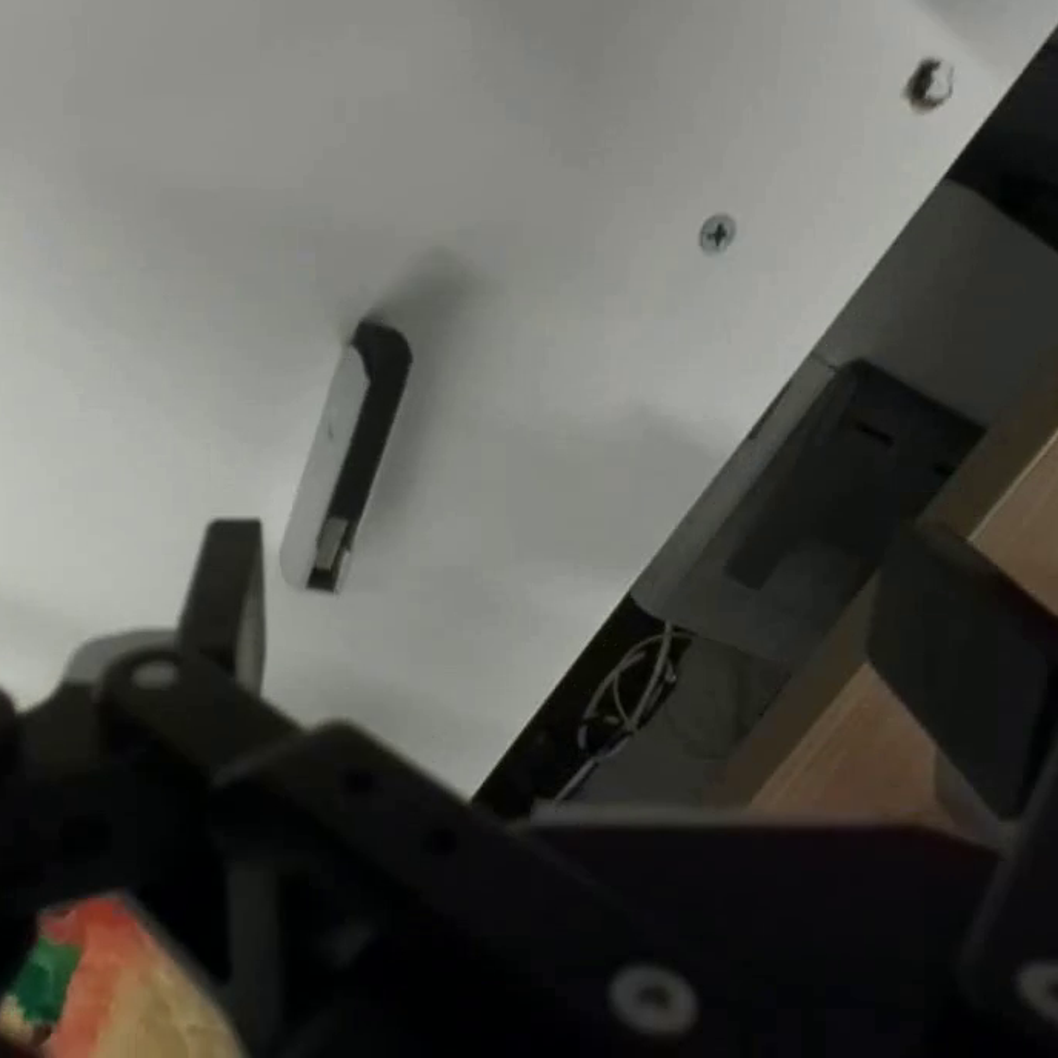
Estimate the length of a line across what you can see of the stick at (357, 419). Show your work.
True size ~ 5.6 cm
Opposite edges: (302, 588), (388, 325)
Size in pixels = sqrt((388 - 302)**2 + (588 - 325)**2) = 277 px
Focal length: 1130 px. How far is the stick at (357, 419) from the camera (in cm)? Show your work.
Distance = focal length * true size / size in pixels = 1130 * 5.6 / 277 = 22.8 cm
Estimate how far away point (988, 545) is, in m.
0.407
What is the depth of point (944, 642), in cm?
14.3
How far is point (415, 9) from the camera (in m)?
0.191
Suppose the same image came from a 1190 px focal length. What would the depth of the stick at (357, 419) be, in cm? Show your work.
Distance = focal length * true size / size in pixels = 1190 * 5.6 / 277 = 24.1 cm
